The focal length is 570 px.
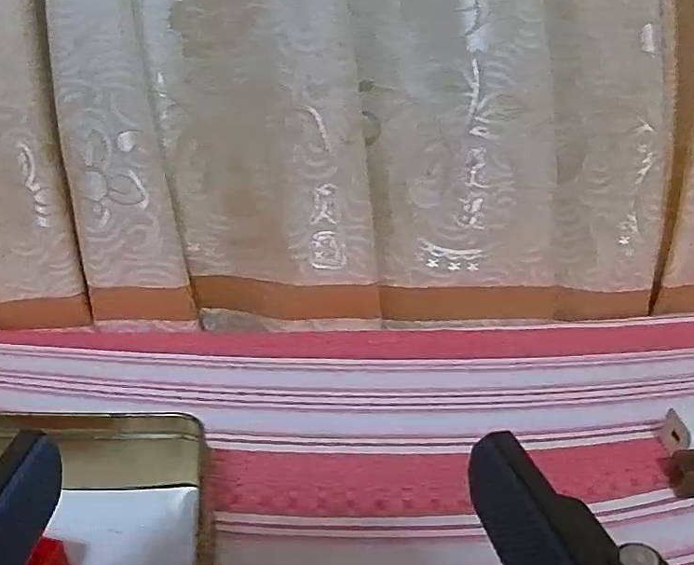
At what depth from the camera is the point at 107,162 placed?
395mm

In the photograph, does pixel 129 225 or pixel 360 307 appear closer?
pixel 129 225

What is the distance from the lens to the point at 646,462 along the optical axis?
285mm

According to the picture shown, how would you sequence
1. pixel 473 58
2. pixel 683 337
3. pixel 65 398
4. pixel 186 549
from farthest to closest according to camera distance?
pixel 683 337 > pixel 473 58 > pixel 65 398 > pixel 186 549

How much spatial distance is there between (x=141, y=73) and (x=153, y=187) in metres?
0.088

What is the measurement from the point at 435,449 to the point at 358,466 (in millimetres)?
46

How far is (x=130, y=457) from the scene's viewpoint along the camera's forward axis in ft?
0.771

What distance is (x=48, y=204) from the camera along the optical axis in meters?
0.407

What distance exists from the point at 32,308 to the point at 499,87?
42.5 cm

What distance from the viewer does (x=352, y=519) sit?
252mm

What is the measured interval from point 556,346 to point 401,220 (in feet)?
0.529

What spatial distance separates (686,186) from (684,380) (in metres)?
0.178

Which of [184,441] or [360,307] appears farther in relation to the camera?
[360,307]

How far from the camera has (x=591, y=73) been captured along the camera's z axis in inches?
16.62

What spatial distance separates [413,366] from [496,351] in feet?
0.243

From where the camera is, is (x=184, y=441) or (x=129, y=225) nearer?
(x=184, y=441)

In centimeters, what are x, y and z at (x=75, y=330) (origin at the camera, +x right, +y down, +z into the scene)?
(-22.9, 4.2, 44.7)

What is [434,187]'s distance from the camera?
1.462 ft

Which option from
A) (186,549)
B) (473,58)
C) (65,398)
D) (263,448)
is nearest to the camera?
(186,549)

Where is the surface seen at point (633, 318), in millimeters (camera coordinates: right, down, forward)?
(269, 33, 486)

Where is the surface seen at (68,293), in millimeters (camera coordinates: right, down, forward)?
(-231, 9, 437)

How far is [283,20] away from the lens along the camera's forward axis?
14.93 inches

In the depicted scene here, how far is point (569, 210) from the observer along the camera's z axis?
46.9 centimetres
